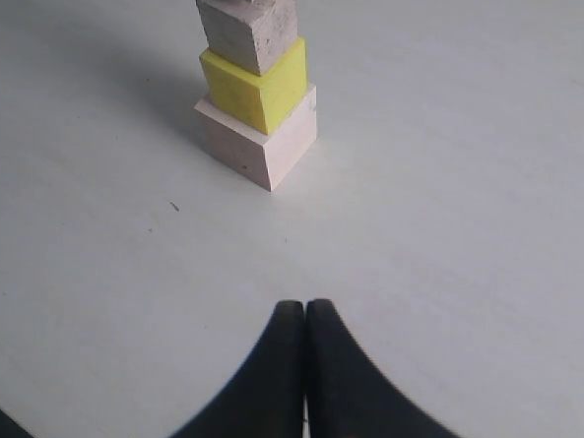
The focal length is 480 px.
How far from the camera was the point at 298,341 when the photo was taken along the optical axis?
0.10 meters

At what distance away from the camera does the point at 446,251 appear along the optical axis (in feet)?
1.46

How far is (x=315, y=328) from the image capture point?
10.1 cm

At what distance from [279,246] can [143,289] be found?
0.13 metres

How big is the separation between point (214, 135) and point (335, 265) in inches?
6.63

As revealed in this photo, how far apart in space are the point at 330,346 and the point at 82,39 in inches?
24.76

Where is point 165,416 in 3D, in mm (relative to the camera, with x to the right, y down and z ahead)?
(-101, 158, 399)

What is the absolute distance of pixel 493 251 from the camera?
1.452 feet

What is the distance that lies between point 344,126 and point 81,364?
338 millimetres

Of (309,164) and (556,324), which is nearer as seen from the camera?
(556,324)

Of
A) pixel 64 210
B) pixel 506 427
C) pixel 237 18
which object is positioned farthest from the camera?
pixel 64 210

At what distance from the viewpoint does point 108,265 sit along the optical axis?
0.46 m

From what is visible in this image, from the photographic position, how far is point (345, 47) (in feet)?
1.88

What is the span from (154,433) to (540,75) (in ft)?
1.71

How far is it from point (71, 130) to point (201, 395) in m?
0.33

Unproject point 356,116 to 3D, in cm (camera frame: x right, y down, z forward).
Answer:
(7.0, -11.1, 52.3)

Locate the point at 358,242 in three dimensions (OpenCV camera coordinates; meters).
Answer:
(0.063, 0.022, 0.455)

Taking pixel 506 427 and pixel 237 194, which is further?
pixel 237 194

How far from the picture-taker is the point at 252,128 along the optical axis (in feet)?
1.40

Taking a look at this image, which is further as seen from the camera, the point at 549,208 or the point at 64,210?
the point at 64,210

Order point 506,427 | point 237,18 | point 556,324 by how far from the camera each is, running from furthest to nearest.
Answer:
1. point 556,324
2. point 506,427
3. point 237,18

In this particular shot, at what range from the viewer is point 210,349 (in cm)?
42.1

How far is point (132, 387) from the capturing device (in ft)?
1.35
